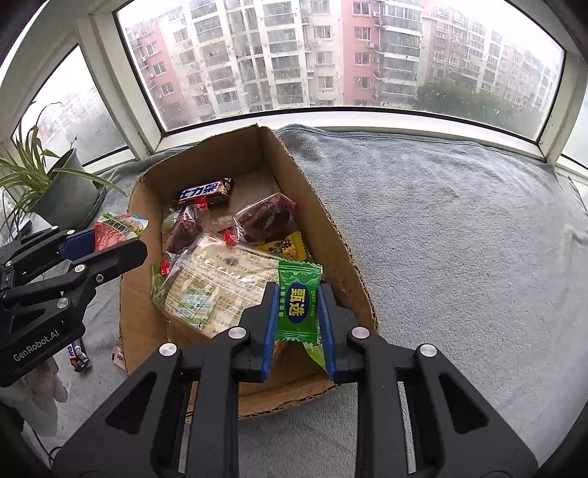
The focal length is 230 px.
The camera's distance to the spot at (255, 159) comes out to 0.267 metres.
The distance of the large bread pack at (217, 279) from the grey cloth at (459, 239) is about 0.238 metres.
Between the large bread pack at (217, 279) and the grey cloth at (459, 239), the one more in the foreground is the large bread pack.
